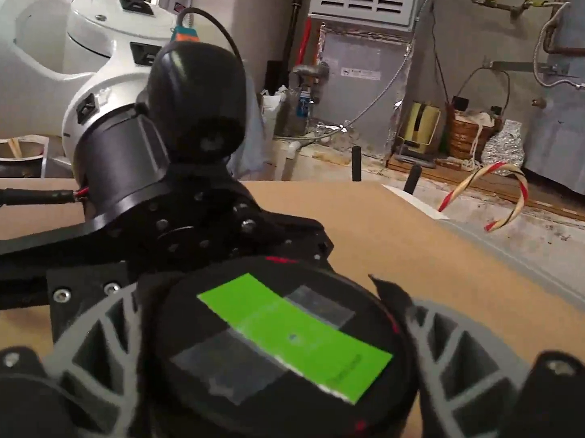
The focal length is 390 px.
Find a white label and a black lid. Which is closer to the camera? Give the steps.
White label: at (346, 71), depth: about 149.6 cm
Black lid: at (288, 437), depth: about 7.0 cm
Compare the depths: 7.0 < 149.6
Closer: black lid
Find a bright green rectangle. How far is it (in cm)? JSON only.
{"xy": [339, 362], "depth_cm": 8.8}
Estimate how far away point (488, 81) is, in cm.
166.5
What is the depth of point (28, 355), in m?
0.073
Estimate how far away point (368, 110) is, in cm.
149.4
